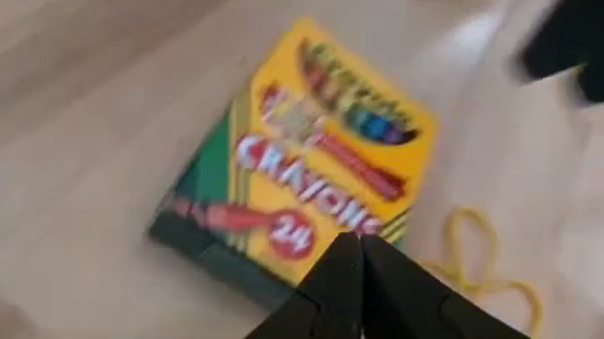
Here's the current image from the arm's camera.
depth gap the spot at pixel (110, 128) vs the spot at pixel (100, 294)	2.1 centimetres
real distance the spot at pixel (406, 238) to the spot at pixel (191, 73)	10.9 centimetres
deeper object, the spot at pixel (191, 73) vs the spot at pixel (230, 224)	the spot at pixel (191, 73)
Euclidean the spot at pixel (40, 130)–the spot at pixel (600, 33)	19.5 centimetres
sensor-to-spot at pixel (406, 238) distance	19.2 centimetres
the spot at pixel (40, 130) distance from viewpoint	14.5 centimetres
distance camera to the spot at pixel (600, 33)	16.4 centimetres
